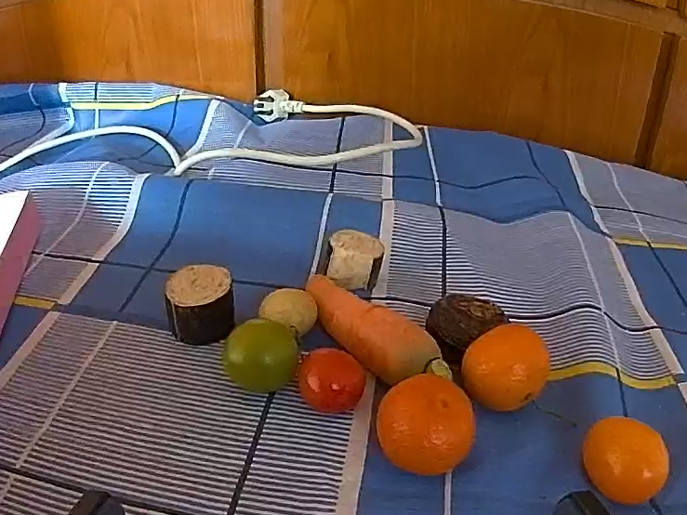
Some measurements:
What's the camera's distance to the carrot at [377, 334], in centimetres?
26.0 centimetres.
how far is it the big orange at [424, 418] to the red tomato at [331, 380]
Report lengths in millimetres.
46 millimetres.
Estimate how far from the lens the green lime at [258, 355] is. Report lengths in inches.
9.7 inches.
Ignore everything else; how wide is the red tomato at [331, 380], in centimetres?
2.9 centimetres.
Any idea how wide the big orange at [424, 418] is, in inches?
1.5 inches.
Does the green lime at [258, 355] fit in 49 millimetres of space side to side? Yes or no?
Yes.
